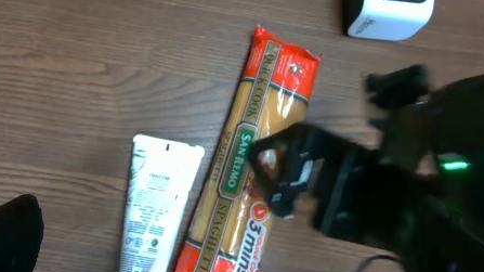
<question>Please find the distance between the cream tube located at (166, 160) and the gripper's fingertips.</question>
<answer>roughly 283 mm</answer>
